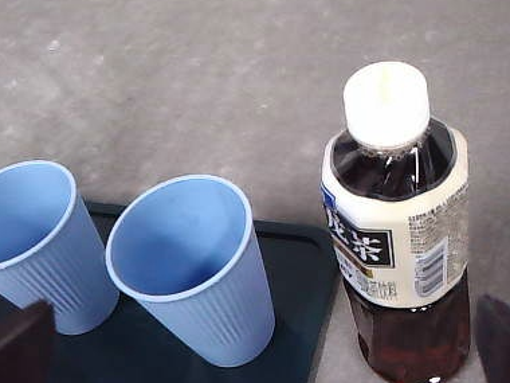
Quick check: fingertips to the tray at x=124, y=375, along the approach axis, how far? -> 21.7 cm.
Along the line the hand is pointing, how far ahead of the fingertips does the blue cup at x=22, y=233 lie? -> 26.7 cm.
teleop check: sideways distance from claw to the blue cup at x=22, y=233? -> Left by 16.5 cm.
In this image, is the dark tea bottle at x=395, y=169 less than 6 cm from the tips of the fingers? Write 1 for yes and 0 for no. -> 0
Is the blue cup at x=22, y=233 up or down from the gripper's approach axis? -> Down.
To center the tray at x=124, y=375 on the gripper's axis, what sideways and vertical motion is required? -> Left by 9.2 cm, then down by 19.6 cm.
